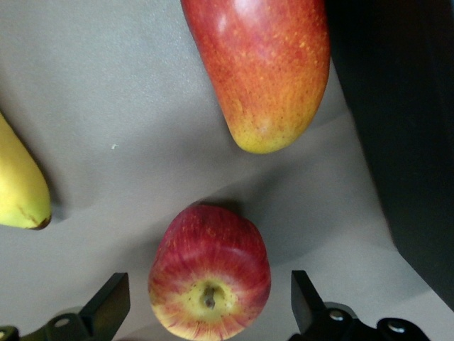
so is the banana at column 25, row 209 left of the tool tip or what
Yes
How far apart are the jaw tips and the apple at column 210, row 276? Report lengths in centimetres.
3.0
